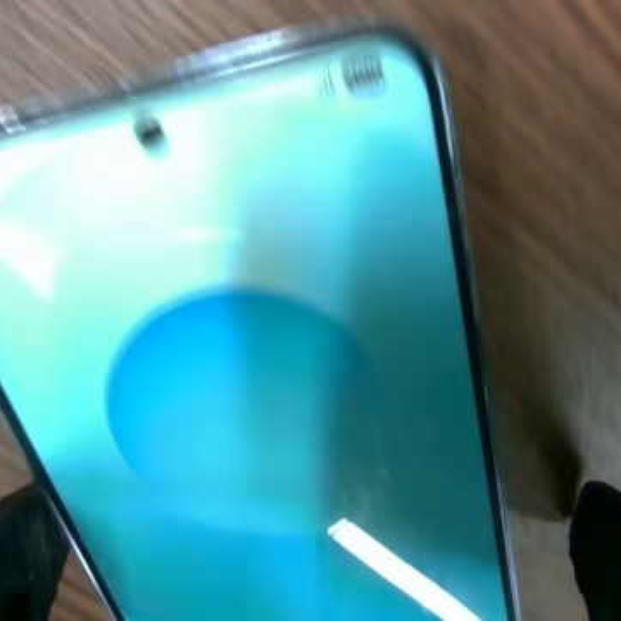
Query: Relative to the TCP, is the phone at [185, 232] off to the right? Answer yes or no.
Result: no
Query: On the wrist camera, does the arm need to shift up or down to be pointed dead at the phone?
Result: up
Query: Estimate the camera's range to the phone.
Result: about 3.0 inches
